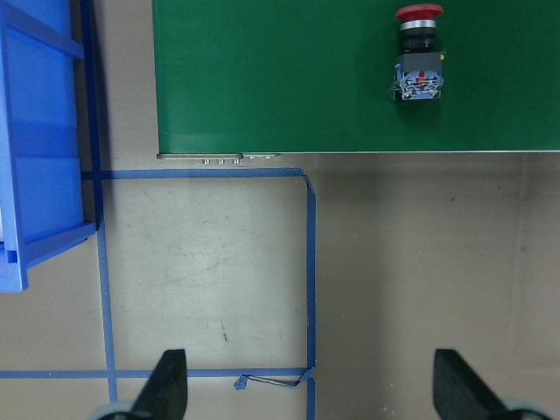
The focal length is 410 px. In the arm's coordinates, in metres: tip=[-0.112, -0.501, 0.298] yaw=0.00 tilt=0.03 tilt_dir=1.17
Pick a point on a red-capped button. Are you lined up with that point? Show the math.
Red-capped button: pixel (423, 13)
Where the gripper would land: (292, 237)
Error right in the image ≈ 0.114 m
Error up in the image ≈ 0.209 m
Image right, in the arm's axes = (cos(yaw), sin(yaw)) = (cos(0.00), sin(0.00)) = (1.000, 0.000)
Image up, in the arm's axes = (-sin(yaw), cos(yaw)) = (0.000, 1.000)
Move = error right × image right + error up × image up = 0.114 × (1.000, 0.000) + 0.209 × (0.000, 1.000) = (0.114, 0.209) m
Goal = tip + move = (-0.112, -0.501) + (0.114, 0.209) = (0.002, -0.292) m
Length of the move = √(0.114² + 0.209²) = 0.238 m
Lined up (within 0.02 m)? 0.238 ≥ 0.02, so no
